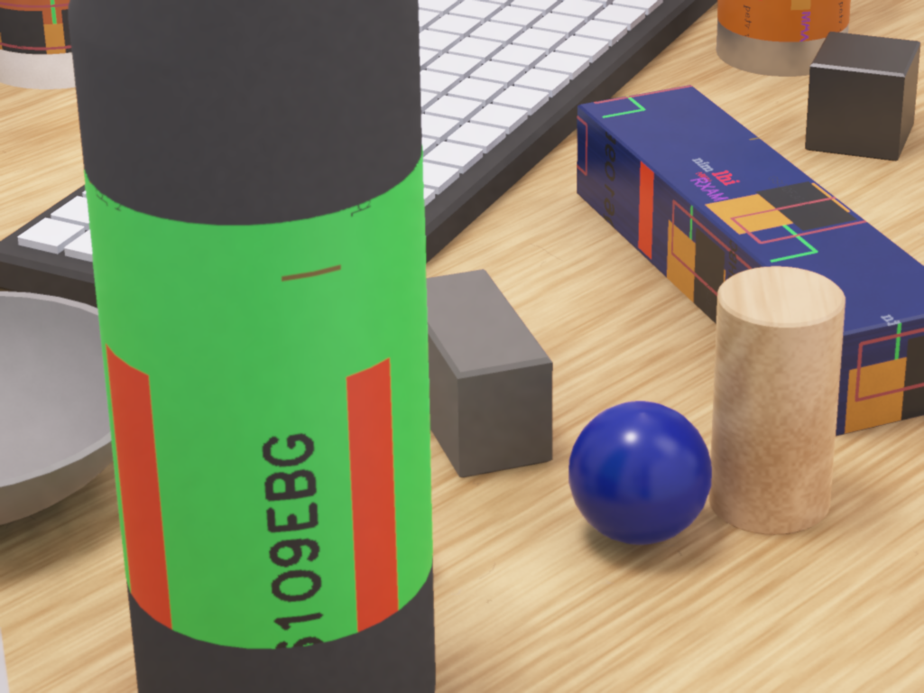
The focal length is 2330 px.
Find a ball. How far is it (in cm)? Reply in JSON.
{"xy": [640, 473], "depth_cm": 62.7}
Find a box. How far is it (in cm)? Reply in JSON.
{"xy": [752, 217], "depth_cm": 75.0}
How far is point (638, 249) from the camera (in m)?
0.81
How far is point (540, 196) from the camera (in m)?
0.85
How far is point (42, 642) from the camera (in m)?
0.62
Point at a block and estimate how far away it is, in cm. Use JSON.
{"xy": [862, 96], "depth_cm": 86.2}
